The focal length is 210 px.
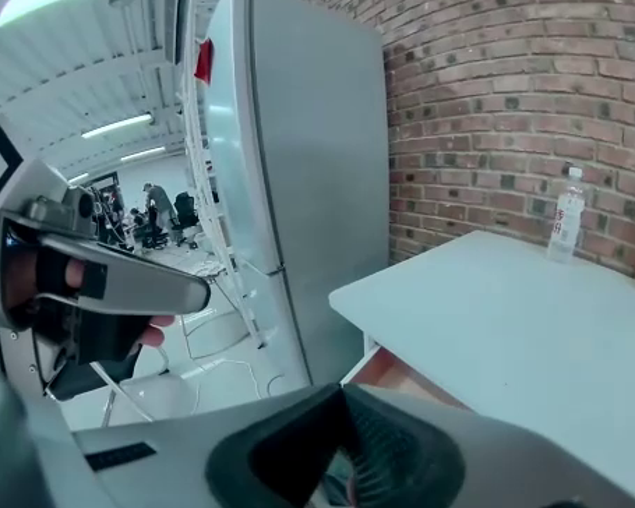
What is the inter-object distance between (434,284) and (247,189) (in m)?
0.467

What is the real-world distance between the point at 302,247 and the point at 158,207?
497.1 cm

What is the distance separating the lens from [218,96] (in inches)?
20.65

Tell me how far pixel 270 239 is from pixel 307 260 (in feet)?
0.464

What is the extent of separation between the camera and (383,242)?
0.836m

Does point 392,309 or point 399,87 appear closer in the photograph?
point 392,309

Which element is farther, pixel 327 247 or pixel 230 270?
pixel 230 270

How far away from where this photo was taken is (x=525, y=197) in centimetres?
42.0

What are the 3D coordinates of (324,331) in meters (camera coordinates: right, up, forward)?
(0.023, -0.291, 0.756)

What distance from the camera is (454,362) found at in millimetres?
176

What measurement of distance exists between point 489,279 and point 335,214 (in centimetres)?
47.0

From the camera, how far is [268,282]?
59.9 cm

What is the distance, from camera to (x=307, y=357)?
73.8 cm

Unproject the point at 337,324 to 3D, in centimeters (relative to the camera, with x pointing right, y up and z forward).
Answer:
(7.3, -27.5, 78.7)

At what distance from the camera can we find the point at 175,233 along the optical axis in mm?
4092

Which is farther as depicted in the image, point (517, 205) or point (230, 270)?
point (230, 270)

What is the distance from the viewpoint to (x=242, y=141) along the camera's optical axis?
45.7 centimetres
